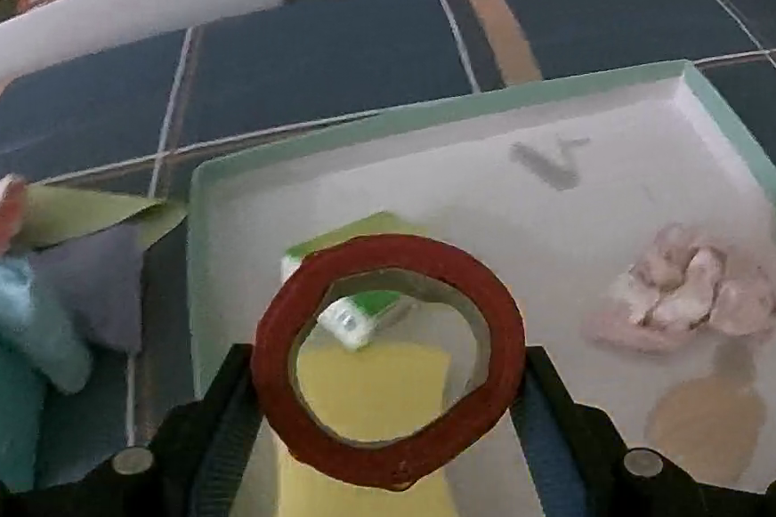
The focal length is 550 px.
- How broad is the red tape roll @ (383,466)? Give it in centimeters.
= 5.5
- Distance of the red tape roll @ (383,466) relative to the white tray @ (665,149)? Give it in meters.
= 0.261
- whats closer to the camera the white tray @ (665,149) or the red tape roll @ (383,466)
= red tape roll
